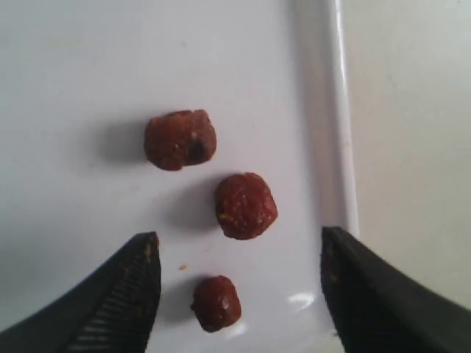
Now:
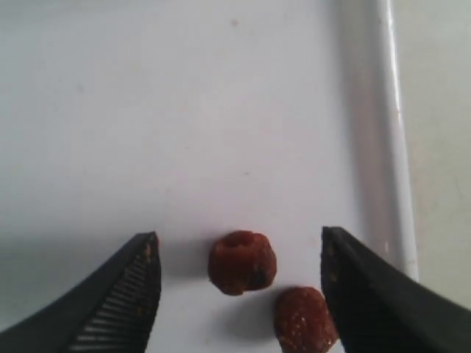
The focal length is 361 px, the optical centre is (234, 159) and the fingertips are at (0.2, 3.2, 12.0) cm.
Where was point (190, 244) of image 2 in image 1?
[127, 123]
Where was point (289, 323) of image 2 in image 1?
[230, 202]
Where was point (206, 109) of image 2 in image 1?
out of view
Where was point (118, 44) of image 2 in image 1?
out of view
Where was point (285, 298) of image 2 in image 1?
[227, 180]
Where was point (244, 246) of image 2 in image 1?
[182, 115]
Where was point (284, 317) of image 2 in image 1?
[225, 197]
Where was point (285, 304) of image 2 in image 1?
[226, 185]
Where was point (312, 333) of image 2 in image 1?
[252, 208]
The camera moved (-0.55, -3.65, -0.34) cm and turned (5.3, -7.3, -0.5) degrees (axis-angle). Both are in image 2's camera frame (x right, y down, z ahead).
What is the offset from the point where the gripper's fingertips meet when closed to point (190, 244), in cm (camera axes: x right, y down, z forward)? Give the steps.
In image 1: (127, 123)
Lens distortion: small
With the camera's turn undone = (127, 123) rotated by (-5.3, 7.3, 0.5) degrees = (176, 156)
Disparity in y = 156 - 244 = -88 px
Pixels from centre = 156 - 159 = -3 px
Depth = (focal length * move down - pixels from centre * move ahead) / disparity = (361 * (-3.65) - (-3) * (-0.34)) / (-88) = (-1317.65 - 1.02) / (-88) = -1318.67 / (-88) = 15.0 cm
Right of the camera = (x - centre x) * depth / focal length = (190 - 234) * 15.0 / 361 = -1.8 cm
Down from the camera = (y - centre y) * depth / focal length = (244 - 159) * 15.0 / 361 = 3.5 cm
From the fingertips = (right, down, depth) - fingertips = (-1.8, 3.5, 15.0) - (0.2, 3.2, 12.0) = (-2.0, 0.3, 3.0) cm
If I closed now, would that point be between the fingertips? no
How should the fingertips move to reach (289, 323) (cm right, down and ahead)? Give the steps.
In image 1: (230, 202)
Lens distortion: small
With the camera's turn undone = (230, 202) rotated by (-5.3, 7.3, 0.5) degrees = (276, 237)
Disparity in y = 237 - 323 = -86 px
Pixels from centre = 237 - 159 = 78 px
Depth = (focal length * move down - pixels from centre * move ahead) / disparity = (361 * (-3.65) - 78 * (-0.34)) / (-86) = (-1317.65 - (-26.52)) / (-86) = -1291.13 / (-86) = 15.0 cm
Right of the camera = (x - centre x) * depth / focal length = (289 - 234) * 15.0 / 361 = 2.3 cm
Down from the camera = (y - centre y) * depth / focal length = (323 - 159) * 15.0 / 361 = 6.8 cm
From the fingertips = (right, down, depth) - fingertips = (2.3, 6.8, 15.0) - (0.2, 3.2, 12.0) = (2.1, 3.6, 3.0) cm
If I closed now, would that point be between the fingertips? no
